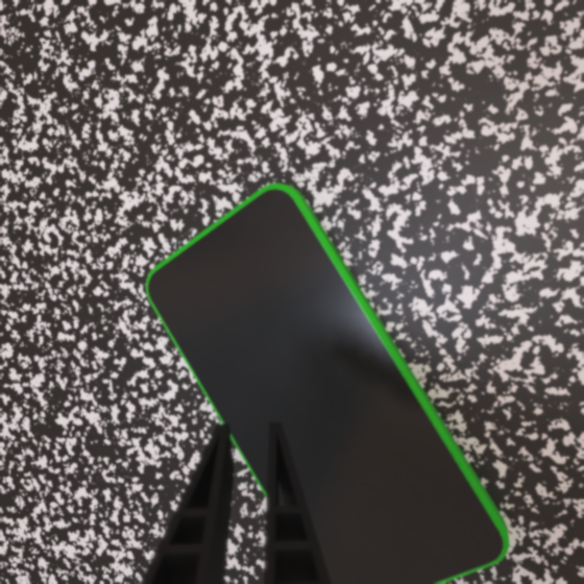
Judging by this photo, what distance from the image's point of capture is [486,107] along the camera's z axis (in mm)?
158

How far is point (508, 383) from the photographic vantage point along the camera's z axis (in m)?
0.17

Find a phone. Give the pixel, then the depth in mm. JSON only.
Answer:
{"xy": [327, 392], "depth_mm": 176}

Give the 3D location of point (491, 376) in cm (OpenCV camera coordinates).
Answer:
(6.5, 2.8, 16.7)

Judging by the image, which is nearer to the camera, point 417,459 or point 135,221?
point 417,459

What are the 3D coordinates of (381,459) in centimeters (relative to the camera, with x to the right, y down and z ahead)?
(3.0, 5.7, 17.4)

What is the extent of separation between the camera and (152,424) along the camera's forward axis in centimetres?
21.0

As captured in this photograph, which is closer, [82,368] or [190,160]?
[190,160]

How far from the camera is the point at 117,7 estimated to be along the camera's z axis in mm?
191

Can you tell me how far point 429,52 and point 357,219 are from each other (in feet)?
0.18

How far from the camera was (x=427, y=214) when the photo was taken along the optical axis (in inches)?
6.57

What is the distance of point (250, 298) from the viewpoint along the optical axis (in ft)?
0.59

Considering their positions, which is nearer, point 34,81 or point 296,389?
point 296,389

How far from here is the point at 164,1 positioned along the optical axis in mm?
185

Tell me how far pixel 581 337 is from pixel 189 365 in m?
0.13

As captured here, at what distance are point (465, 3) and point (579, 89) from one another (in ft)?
0.14

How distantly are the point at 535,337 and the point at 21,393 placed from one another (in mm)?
212

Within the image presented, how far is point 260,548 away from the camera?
202 millimetres
